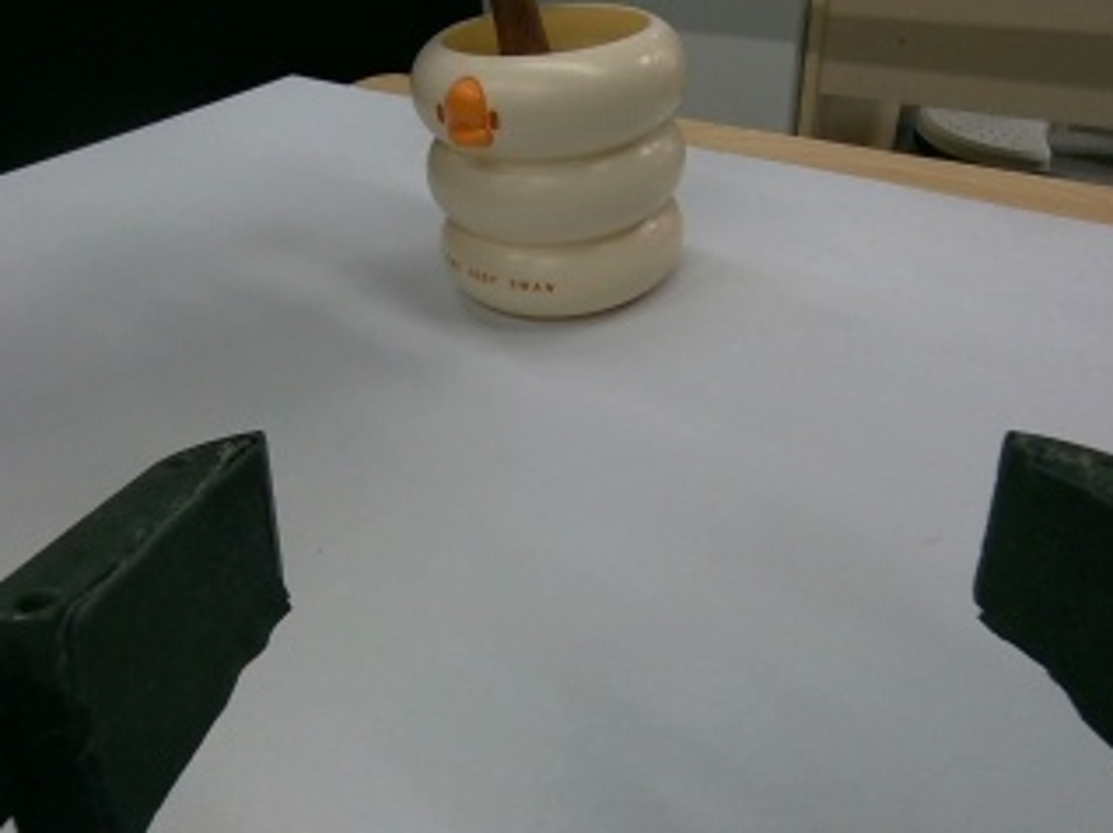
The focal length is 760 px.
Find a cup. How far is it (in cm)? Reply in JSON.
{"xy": [554, 159], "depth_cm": 26.2}
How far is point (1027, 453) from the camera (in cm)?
8.2
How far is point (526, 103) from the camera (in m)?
0.248
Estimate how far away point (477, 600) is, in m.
0.203
